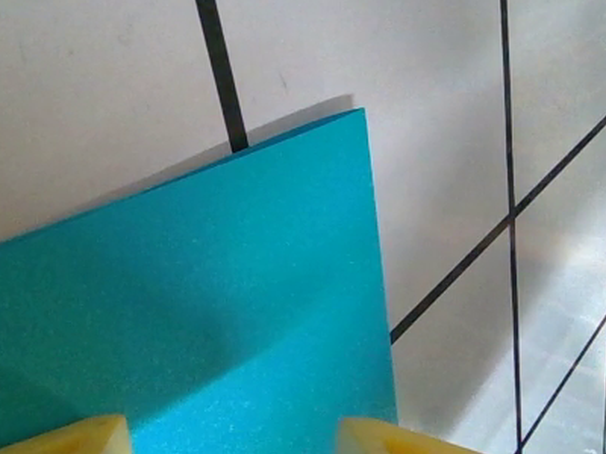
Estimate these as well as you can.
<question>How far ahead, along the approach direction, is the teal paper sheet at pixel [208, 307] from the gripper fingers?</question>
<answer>1.6 centimeters</answer>
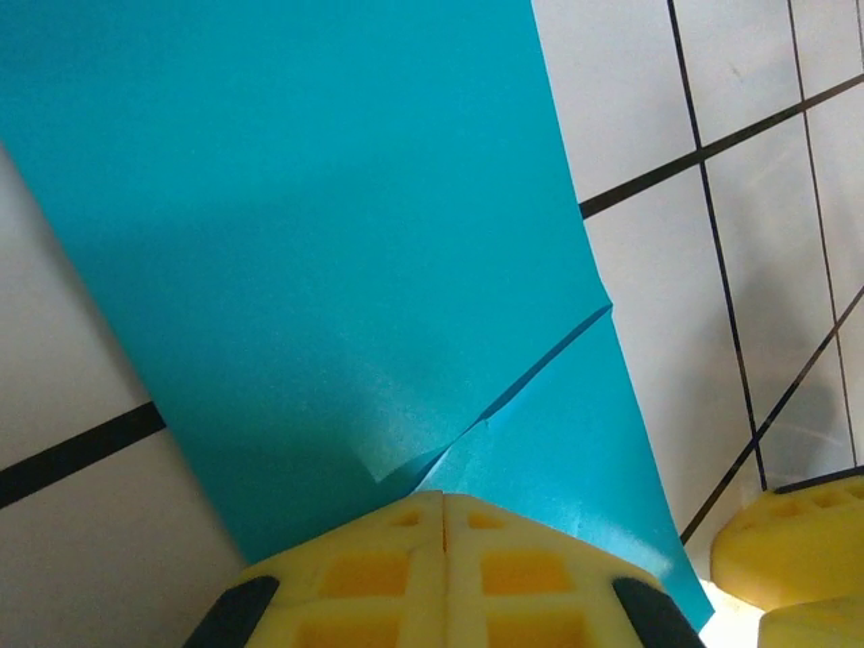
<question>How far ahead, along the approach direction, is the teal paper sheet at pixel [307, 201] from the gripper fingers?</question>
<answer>1.4 centimeters</answer>
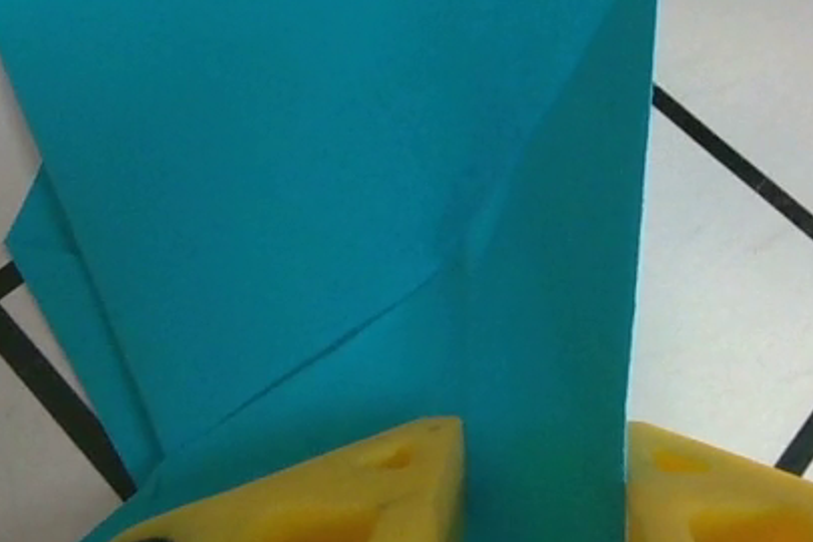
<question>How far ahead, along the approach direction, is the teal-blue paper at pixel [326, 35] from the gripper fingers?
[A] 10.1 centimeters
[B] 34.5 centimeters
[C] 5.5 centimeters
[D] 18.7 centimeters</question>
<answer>[C]</answer>
